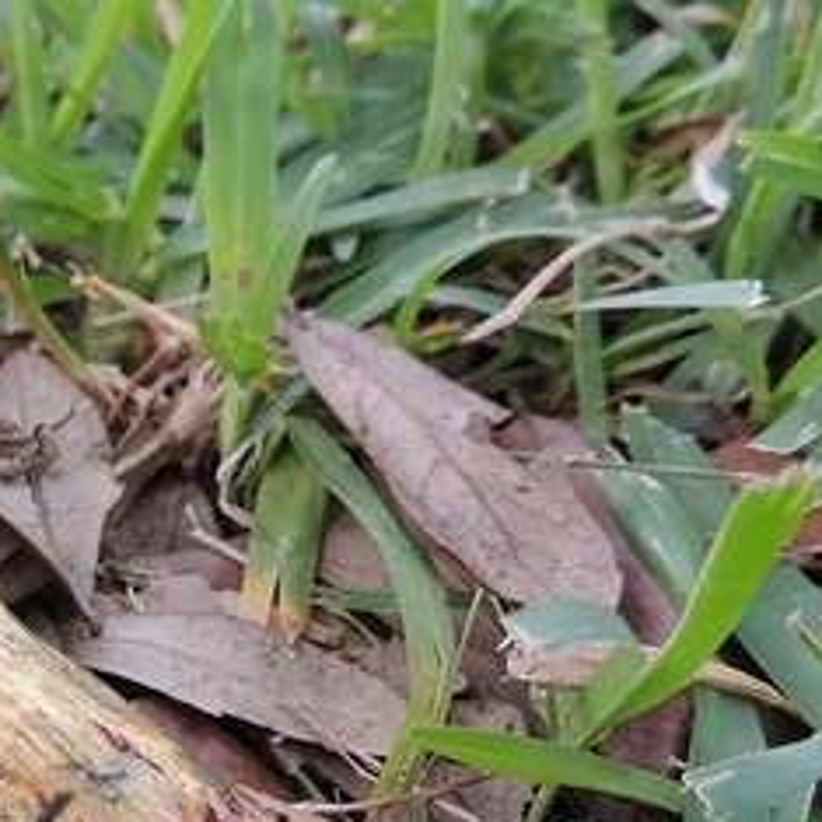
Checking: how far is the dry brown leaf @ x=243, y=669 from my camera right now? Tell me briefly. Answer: 21.5 centimetres from the camera.
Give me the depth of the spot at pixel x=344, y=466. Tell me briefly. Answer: Somewhere near 22.9 centimetres.
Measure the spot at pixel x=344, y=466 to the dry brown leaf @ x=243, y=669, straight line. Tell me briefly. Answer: It comes to 2.5 centimetres.
